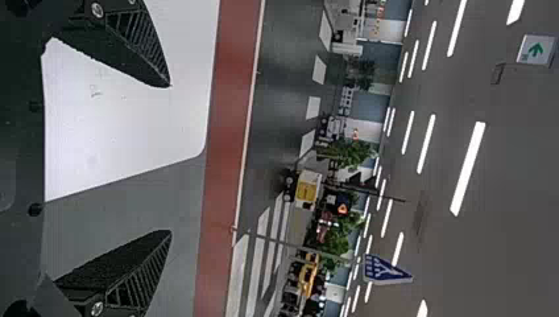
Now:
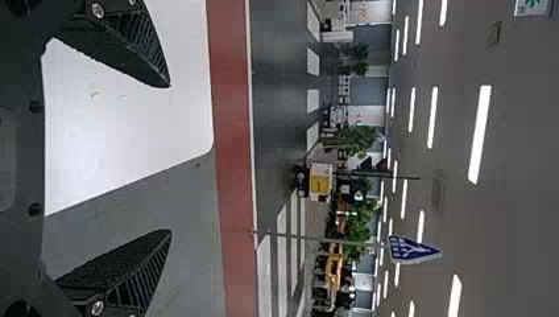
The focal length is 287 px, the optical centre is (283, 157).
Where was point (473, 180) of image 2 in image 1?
[455, 211]
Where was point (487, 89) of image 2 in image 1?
[481, 125]
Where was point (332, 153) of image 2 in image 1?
[324, 163]
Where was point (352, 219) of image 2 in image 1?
[333, 230]
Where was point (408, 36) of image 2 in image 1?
[415, 60]
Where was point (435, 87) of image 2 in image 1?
[433, 115]
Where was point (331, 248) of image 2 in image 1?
[308, 256]
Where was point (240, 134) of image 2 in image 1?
[235, 131]
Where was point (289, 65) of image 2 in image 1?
[294, 70]
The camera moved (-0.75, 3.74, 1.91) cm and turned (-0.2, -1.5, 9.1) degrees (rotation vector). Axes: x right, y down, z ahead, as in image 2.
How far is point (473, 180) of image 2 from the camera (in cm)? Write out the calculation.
Match in image 1: (455, 211)
Lens distortion: small
Corrected for the turn = (455, 211) rotated by (0.2, 1.5, -9.1) degrees = (472, 182)
Disparity in y = 182 - 180 = 2 px, too small to triangulate
Depth by eye ≈ 375.7 cm
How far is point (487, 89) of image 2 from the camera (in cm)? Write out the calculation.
Match in image 1: (481, 125)
Lens distortion: small
Corrected for the turn = (481, 125) rotated by (0.2, 1.5, -9.1) degrees = (485, 91)
Disparity in x = 485 - 487 = -2 px, too small to triangulate
Depth by eye ≈ 350.9 cm
